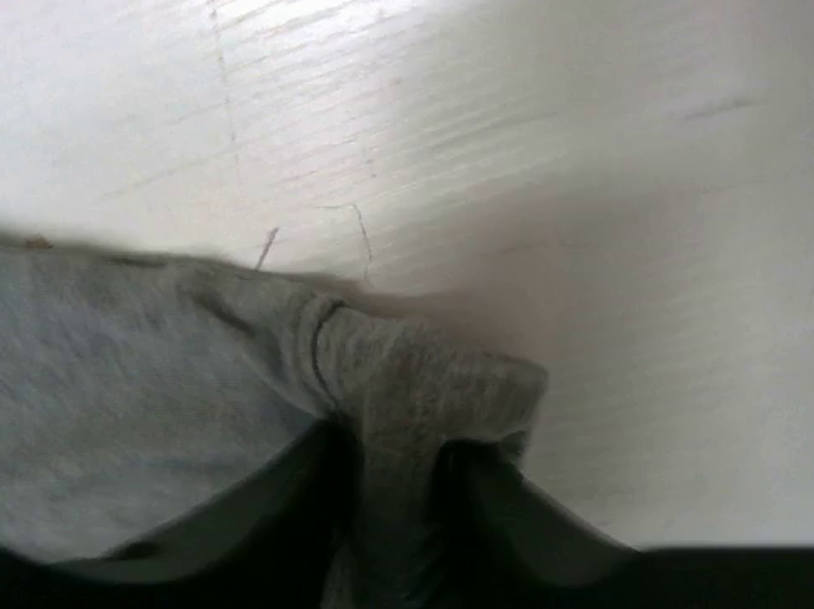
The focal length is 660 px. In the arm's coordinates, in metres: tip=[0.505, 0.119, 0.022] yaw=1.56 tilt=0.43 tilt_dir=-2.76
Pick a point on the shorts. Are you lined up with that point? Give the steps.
Shorts: at (423, 388)
Spot straight below the gripper: (395, 428)
Offset right in the picture: about 0.010 m
Offset up in the picture: about 0.022 m
Picture right, in the arm's axes = (cos(yaw), sin(yaw)) = (cos(1.56), sin(1.56)) = (0.011, 1.000)
Picture up, in the arm's axes = (-sin(yaw), cos(yaw)) = (-1.000, 0.011)
Move = offset right * picture right + offset up * picture up = 0.010 * (0.011, 1.000) + 0.022 * (-1.000, 0.011) = (-0.022, 0.010) m
Target = tip + move = (0.505, 0.119) + (-0.022, 0.010) = (0.483, 0.129) m
Length of the move = sqrt((-0.022)^2 + 0.010^2) = 0.024 m
Lined up (within 0.02 m)? 0.024 >= 0.02, so no
